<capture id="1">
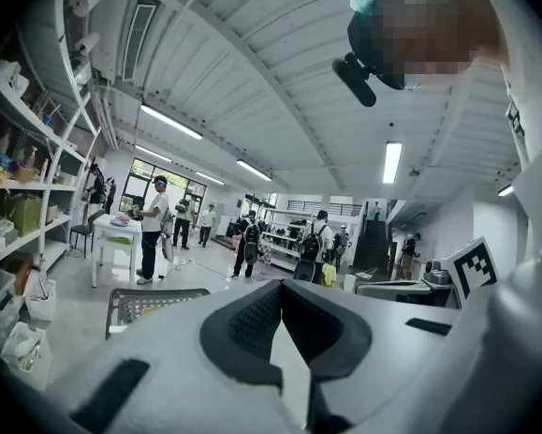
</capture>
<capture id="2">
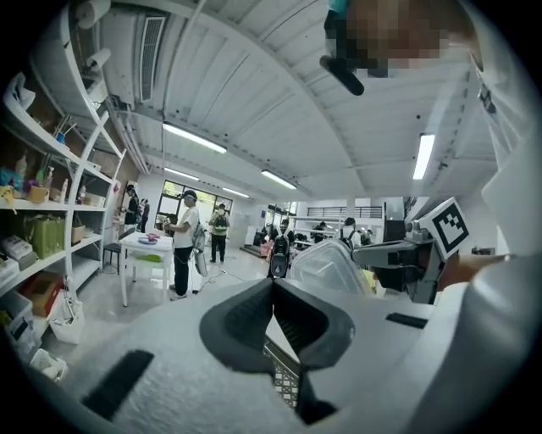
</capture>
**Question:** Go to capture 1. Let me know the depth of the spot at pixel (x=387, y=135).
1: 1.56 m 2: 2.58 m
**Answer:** 1

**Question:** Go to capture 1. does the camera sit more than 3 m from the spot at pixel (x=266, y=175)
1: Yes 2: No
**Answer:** 1

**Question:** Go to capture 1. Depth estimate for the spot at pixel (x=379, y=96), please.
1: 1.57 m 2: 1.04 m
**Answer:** 2

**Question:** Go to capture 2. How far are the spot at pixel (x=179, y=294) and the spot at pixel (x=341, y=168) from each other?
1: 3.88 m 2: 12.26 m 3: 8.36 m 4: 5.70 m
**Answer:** 1

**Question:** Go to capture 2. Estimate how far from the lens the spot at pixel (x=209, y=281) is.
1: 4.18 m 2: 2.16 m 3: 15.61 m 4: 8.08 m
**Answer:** 2

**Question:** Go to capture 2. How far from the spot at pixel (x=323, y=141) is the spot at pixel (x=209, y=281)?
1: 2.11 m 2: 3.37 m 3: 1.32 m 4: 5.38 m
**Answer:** 2

